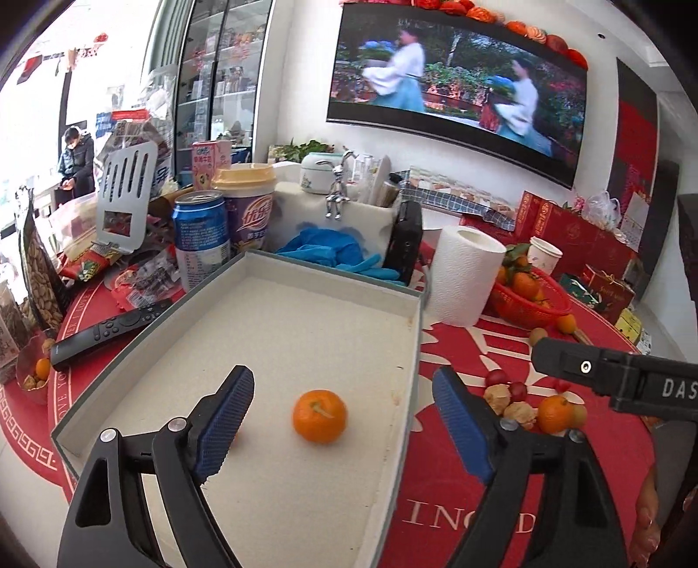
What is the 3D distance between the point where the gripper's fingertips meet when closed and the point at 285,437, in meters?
0.074

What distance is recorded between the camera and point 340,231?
0.319 meters

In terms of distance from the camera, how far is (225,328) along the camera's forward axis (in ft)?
0.772

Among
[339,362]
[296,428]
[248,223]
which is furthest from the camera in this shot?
[248,223]

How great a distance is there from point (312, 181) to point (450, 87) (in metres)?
1.697

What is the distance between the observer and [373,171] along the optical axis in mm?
303

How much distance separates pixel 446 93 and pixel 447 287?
1.729 meters

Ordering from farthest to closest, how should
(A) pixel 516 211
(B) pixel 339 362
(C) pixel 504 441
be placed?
(A) pixel 516 211, (B) pixel 339 362, (C) pixel 504 441

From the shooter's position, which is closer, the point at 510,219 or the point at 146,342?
the point at 146,342

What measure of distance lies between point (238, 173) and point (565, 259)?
5.333 feet

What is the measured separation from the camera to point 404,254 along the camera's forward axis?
0.318 metres

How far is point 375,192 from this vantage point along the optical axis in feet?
0.985

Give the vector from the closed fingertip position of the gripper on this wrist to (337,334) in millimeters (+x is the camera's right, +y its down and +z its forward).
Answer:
(-4, -2, 120)

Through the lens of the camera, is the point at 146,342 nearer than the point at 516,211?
Yes

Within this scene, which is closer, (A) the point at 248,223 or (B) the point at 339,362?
(B) the point at 339,362

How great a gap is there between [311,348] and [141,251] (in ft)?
0.910

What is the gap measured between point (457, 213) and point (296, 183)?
1370 mm

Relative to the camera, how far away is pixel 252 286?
29.8cm

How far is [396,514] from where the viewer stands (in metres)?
0.122

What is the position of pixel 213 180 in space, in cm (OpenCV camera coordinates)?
(-14.6, -13.3, 25.8)

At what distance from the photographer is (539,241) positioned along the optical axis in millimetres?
413

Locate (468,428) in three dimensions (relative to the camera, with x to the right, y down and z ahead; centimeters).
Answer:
(4.1, 4.2, 7.3)

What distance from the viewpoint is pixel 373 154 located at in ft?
5.552

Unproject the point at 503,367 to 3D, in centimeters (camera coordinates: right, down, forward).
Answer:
(17.0, 7.2, 24.0)

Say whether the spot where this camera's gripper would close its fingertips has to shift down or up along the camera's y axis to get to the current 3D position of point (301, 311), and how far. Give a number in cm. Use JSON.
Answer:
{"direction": "up", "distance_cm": 2.2}

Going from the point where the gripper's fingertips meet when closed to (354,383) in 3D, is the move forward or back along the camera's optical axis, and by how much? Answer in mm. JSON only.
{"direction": "forward", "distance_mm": 74}

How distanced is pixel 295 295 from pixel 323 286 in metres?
0.032
